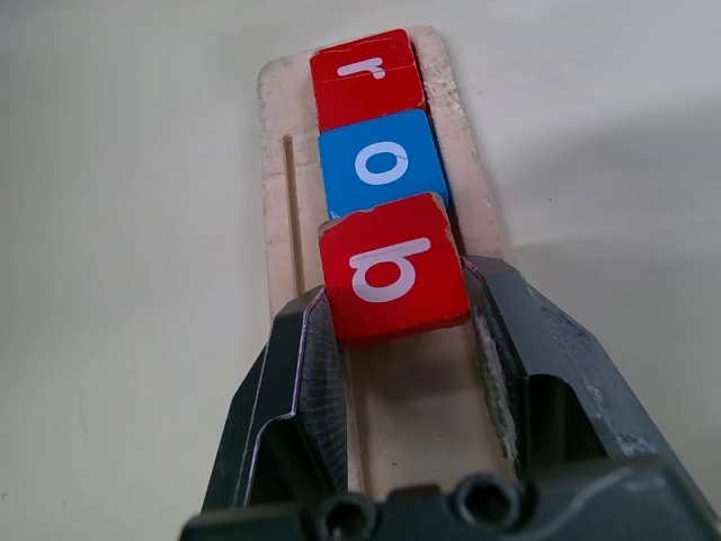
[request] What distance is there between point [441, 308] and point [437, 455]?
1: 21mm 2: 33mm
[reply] 2
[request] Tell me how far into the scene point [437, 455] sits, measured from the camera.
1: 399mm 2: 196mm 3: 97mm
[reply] 3
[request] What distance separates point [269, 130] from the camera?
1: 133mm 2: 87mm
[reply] 1
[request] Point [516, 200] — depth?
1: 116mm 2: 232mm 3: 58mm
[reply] 1
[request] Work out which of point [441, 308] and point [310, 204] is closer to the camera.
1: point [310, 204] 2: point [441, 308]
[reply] 2
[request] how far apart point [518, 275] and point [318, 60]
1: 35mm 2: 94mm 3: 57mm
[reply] 2
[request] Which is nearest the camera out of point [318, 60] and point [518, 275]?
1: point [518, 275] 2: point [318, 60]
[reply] 1
